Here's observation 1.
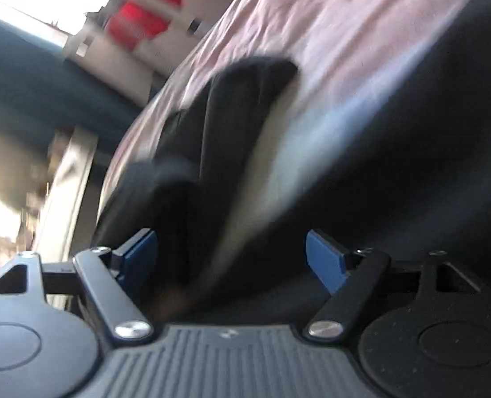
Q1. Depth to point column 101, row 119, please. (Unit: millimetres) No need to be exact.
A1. 1932

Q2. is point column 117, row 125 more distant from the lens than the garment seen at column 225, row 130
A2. Yes

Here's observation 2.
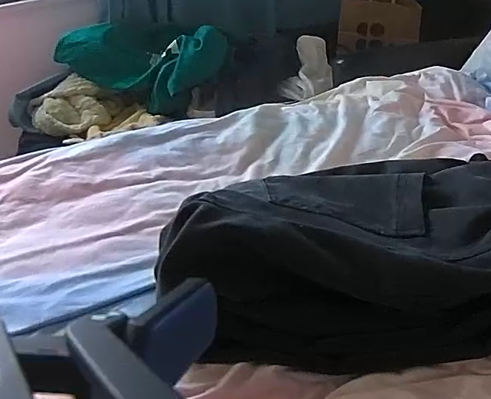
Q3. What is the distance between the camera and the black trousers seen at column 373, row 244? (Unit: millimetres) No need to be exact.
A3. 390

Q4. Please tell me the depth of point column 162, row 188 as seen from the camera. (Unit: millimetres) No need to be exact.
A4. 761

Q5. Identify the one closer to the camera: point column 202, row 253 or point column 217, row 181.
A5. point column 202, row 253

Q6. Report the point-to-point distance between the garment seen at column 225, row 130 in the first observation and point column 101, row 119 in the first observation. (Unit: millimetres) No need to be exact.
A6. 1886

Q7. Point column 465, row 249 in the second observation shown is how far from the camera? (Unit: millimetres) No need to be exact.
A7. 421

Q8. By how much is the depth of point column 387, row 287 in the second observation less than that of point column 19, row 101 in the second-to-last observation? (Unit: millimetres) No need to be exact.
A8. 1370

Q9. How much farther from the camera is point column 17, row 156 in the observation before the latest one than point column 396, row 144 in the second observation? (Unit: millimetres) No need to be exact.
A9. 1079

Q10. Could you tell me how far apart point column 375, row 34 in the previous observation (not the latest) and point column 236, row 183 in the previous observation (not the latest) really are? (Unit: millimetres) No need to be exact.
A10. 192

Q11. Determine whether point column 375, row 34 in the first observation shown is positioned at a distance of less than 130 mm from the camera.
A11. No

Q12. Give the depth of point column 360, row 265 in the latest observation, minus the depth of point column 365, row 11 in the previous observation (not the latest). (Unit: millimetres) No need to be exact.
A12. 120

